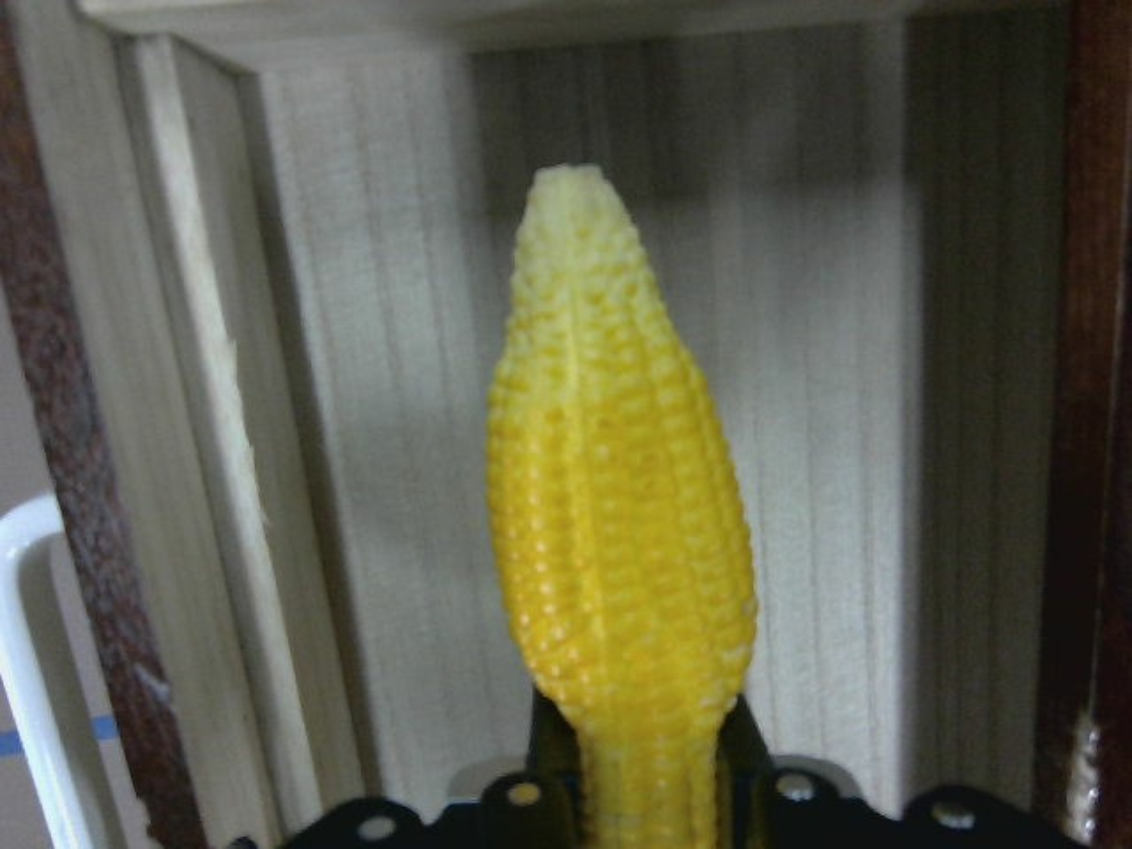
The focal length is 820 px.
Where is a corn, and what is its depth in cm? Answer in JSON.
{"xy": [619, 529], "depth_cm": 12.4}
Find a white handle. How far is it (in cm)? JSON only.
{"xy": [38, 662], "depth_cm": 15.5}
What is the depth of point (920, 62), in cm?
18.6
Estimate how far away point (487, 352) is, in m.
0.19
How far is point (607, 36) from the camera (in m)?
0.17
